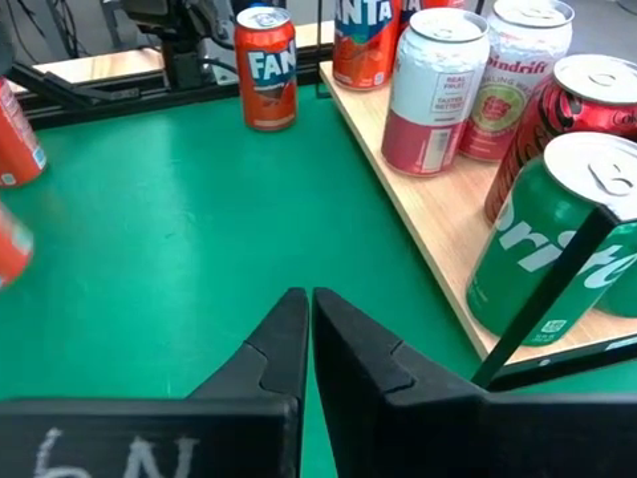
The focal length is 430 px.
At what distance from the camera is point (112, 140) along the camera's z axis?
0.489 metres

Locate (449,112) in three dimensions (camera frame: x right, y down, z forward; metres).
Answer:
(0.097, -0.095, 0.333)

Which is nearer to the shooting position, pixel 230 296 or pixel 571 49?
pixel 230 296

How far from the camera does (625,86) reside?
26.0 centimetres

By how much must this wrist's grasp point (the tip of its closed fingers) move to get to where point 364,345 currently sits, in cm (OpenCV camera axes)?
(0.8, 0.1, -3.5)

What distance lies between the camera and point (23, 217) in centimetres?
40.3

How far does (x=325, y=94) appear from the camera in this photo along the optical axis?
55.3 centimetres

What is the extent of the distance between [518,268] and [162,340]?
0.250 m

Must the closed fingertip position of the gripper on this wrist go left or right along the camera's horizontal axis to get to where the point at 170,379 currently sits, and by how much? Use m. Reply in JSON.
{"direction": "left", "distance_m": 0.107}

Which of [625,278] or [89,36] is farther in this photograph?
[89,36]

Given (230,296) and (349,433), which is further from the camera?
(230,296)

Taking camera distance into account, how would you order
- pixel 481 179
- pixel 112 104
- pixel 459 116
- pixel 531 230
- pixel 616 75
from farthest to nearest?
pixel 112 104
pixel 481 179
pixel 459 116
pixel 616 75
pixel 531 230

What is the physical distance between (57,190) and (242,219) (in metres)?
0.207

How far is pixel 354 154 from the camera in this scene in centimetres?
47.7

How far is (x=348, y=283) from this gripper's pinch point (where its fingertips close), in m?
0.258

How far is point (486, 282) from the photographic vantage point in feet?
0.883

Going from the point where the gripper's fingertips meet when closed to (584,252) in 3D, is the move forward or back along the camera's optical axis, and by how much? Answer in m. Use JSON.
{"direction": "forward", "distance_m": 0.080}

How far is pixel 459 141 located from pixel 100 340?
0.332 metres

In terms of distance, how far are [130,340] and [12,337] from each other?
0.097 m

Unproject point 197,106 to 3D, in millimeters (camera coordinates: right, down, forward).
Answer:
(-155, -169, 535)

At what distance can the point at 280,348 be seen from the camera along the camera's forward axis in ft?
0.237

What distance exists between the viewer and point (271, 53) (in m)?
0.429

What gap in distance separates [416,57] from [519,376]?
9.18 inches

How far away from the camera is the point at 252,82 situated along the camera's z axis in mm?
452

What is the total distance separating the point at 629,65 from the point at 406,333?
222mm

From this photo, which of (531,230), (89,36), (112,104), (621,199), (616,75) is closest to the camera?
(621,199)

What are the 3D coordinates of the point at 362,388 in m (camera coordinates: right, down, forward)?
(0.007, 0.023, 0.069)
